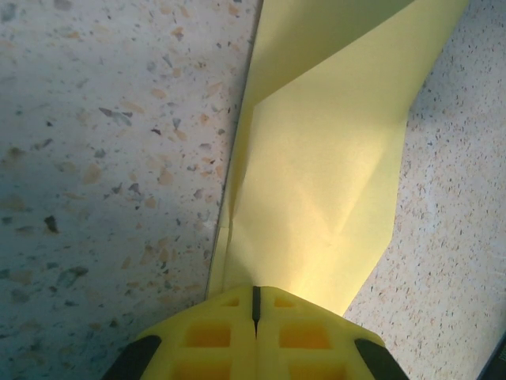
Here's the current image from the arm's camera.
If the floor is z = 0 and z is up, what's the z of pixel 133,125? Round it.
0 cm

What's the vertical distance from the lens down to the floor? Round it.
7 cm

